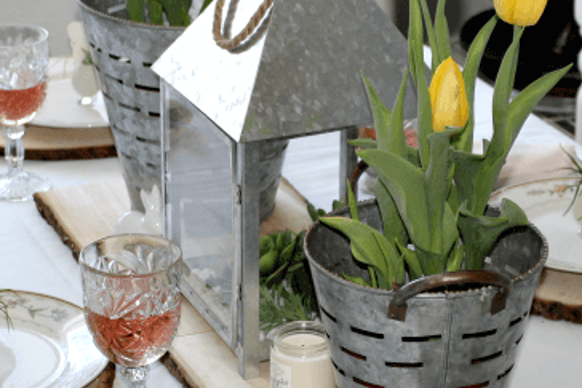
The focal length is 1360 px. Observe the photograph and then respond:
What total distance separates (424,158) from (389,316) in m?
0.12

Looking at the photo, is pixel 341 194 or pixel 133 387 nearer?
pixel 133 387

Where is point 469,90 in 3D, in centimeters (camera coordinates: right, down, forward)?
(14, -8, 108)

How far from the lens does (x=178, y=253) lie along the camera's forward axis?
1.11 m

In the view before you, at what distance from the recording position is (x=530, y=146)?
160cm

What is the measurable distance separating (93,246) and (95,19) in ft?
1.06

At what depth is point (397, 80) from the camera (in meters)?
1.14

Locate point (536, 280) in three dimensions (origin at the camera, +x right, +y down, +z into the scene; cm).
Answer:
(18, 6, 97)

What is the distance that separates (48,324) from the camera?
1.24 m

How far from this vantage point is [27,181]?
1.58 m

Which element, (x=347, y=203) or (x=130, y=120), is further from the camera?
(x=130, y=120)

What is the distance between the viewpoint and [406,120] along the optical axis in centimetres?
122

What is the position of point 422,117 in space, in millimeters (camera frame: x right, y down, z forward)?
(95, -55, 986)

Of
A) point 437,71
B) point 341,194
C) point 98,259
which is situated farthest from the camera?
point 341,194

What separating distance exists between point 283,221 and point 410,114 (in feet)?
0.57

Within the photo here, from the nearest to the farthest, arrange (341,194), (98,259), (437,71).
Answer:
(437,71), (98,259), (341,194)

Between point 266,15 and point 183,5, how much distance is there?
30 cm

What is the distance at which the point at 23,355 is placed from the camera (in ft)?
3.93

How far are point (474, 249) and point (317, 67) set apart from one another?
21 centimetres

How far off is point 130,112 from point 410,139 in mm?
283

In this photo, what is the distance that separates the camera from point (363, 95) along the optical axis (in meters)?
1.12

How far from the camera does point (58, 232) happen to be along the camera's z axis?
1.47 metres

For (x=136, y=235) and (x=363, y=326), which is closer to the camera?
(x=363, y=326)
